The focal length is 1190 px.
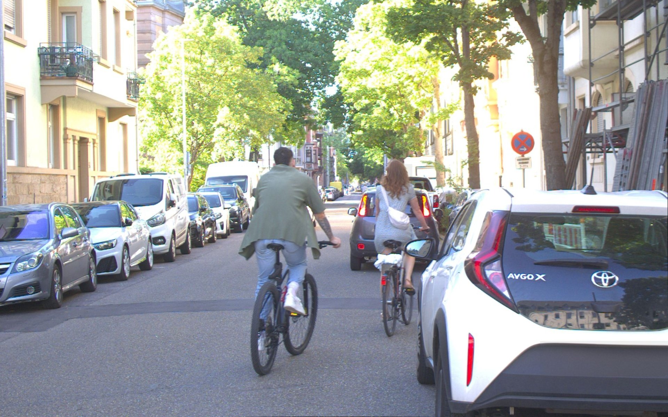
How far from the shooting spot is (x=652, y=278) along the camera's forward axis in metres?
6.17

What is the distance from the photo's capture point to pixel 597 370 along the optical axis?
6.16m

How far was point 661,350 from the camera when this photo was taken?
20.1ft

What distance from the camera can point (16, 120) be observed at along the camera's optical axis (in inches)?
1119

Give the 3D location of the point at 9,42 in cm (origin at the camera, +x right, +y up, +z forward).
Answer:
(-777, 389, 2874)

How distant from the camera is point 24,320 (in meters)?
14.7

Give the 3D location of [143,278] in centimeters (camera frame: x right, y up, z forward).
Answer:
(-335, -131, 2128)

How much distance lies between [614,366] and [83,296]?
1294 centimetres

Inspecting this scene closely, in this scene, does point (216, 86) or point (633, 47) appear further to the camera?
point (216, 86)

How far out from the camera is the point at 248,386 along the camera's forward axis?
9226 mm

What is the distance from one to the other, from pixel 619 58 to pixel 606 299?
2324cm

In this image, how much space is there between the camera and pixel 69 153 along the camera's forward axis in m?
34.5

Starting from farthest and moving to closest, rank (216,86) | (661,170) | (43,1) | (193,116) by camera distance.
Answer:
(216,86) > (193,116) > (43,1) > (661,170)

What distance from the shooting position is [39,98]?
31337mm

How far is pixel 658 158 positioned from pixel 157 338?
8550 millimetres

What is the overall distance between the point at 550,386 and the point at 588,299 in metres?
0.49

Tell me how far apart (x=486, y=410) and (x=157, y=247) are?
17.7 m

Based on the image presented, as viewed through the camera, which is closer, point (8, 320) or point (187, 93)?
point (8, 320)

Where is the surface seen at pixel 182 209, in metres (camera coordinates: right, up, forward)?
(-3.33, -0.12, 26.56)

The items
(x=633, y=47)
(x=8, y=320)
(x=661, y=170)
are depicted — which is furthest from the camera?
(x=633, y=47)

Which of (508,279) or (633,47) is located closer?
(508,279)

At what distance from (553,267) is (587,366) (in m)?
0.54

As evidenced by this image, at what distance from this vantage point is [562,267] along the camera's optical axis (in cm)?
625
